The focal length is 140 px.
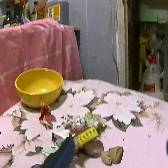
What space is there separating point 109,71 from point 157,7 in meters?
1.535

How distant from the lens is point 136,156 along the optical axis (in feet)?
0.608

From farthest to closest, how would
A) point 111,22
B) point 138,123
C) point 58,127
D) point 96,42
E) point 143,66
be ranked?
point 143,66
point 96,42
point 111,22
point 58,127
point 138,123

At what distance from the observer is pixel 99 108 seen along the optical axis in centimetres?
31.8

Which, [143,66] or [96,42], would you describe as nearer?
[96,42]

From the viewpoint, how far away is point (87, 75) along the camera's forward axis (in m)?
0.821

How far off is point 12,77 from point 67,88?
0.184 m

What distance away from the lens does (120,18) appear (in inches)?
25.51

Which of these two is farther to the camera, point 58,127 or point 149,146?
point 58,127

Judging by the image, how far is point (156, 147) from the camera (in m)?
0.189

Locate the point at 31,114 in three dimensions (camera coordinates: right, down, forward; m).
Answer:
(-0.141, 0.071, 0.337)

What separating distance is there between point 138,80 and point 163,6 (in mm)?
1175

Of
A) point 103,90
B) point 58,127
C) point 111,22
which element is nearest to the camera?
point 58,127

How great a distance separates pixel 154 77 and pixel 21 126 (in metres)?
1.528

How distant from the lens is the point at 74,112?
12.88 inches

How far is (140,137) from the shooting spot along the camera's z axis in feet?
0.726

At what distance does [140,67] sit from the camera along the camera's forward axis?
1.538 meters

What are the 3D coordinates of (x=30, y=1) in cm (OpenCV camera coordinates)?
(-43.1, -61.1, 83.9)

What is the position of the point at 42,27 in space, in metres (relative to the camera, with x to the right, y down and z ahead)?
(-0.170, -0.218, 0.485)

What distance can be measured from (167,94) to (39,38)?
1182 mm

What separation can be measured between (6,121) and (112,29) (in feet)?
2.076

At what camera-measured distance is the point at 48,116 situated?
1.012ft

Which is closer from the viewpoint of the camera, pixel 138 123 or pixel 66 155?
pixel 66 155
